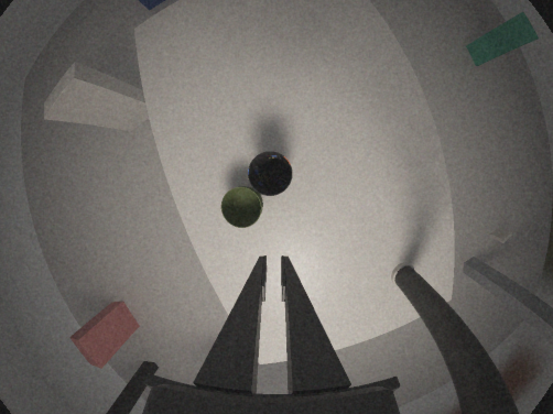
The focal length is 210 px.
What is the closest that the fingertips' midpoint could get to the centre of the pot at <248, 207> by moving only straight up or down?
~4.4 in.
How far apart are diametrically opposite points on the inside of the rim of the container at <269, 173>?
~3.6 in.
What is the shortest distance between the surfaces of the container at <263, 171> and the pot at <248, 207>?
~0.7 in.
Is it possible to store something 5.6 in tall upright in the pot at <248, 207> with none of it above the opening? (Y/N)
N.
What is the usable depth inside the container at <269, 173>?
~5.6 in.
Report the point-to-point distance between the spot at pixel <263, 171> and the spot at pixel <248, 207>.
~4.4 in.
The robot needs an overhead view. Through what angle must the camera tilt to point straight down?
~11°.
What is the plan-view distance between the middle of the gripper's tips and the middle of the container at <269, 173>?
~2.7 in.
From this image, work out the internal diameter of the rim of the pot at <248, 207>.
~4.0 in.
